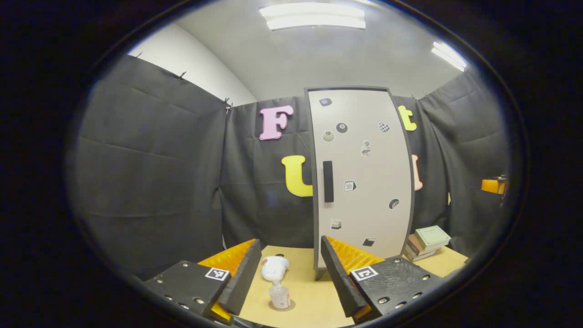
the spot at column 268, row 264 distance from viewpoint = 21.1 inches.
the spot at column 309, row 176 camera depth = 37.5 inches.
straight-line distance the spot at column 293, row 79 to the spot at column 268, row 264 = 114.4 inches.
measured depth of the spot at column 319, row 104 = 20.8 inches.
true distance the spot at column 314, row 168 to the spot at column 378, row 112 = 14.9 inches.
